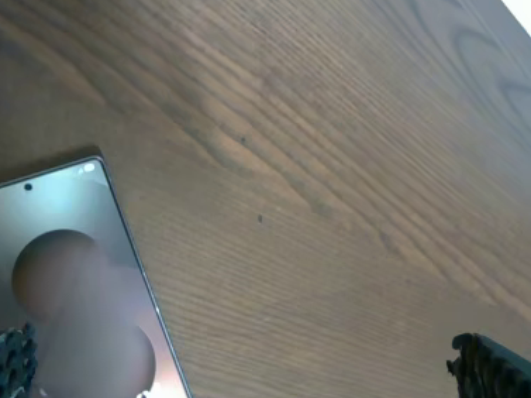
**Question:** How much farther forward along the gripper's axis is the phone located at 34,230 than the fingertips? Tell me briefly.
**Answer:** 11.6 centimeters in the pointing direction.

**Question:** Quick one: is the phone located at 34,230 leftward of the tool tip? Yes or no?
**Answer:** yes

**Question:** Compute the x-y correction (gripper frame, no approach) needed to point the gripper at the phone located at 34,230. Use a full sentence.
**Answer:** It's 10.4 centimeters left and 3.7 centimeters down in the gripper's frame.

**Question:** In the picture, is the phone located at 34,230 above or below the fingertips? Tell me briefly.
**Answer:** In the picture, the phone located at 34,230 is above the fingertips.

